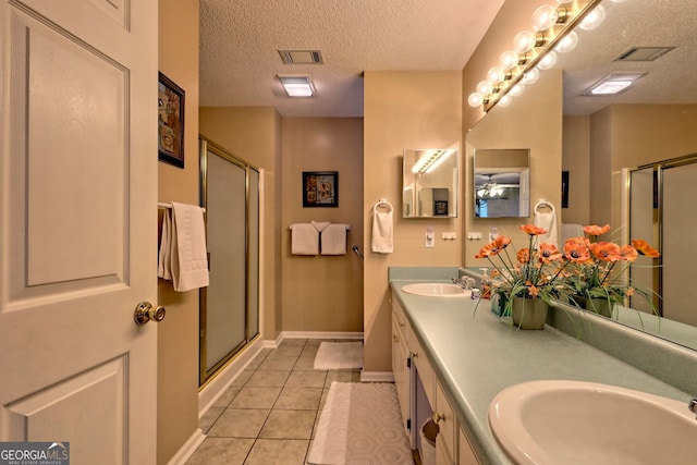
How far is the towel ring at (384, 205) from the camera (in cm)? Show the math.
Edge pixels: (373, 206), (393, 208)
Real span: about 16.0 cm
Span in pixels = sqrt((393 - 373)^2 + (208 - 206)^2) = 20 px
Focal length: about 280 px
Depth = focal length * real span / span in pixels = 280 * 16.0 / 20 = 224.0 cm
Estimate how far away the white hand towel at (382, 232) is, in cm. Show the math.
Edge pixels: (382, 212), (382, 253)
Real span: about 32.7 cm
Span in pixels = 253 - 212 = 41 px
Depth = focal length * real span / span in pixels = 280 * 32.7 / 41 = 223.3 cm
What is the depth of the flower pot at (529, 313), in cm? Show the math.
Edge pixels: (511, 312), (547, 312)
Real span: about 14.1 cm
Span in pixels = 547 - 511 = 36 px
Depth = focal length * real span / span in pixels = 280 * 14.1 / 36 = 109.7 cm
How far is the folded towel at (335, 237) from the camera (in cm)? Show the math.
Edge pixels: (333, 223), (333, 255)
Real span: about 34.9 cm
Span in pixels = 255 - 223 = 32 px
Depth = focal length * real span / span in pixels = 280 * 34.9 / 32 = 305.4 cm
